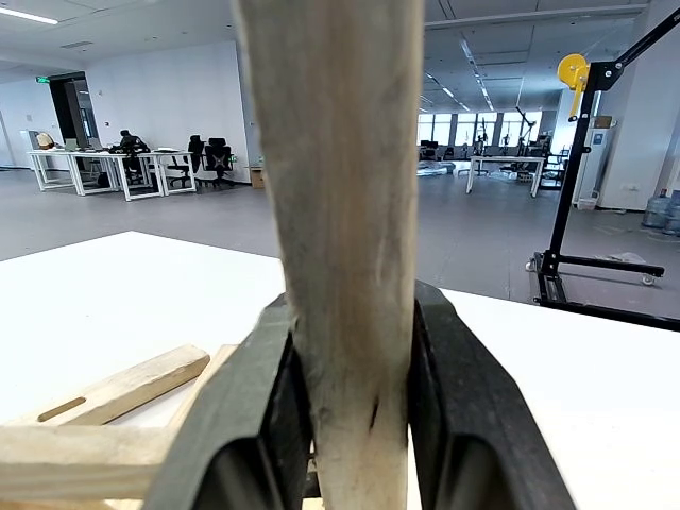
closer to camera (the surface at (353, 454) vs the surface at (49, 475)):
the surface at (353, 454)
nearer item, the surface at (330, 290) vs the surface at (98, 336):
the surface at (330, 290)
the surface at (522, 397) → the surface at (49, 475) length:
17.3 centimetres
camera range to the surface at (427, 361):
6.2 centimetres
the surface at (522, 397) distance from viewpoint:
5.7 centimetres
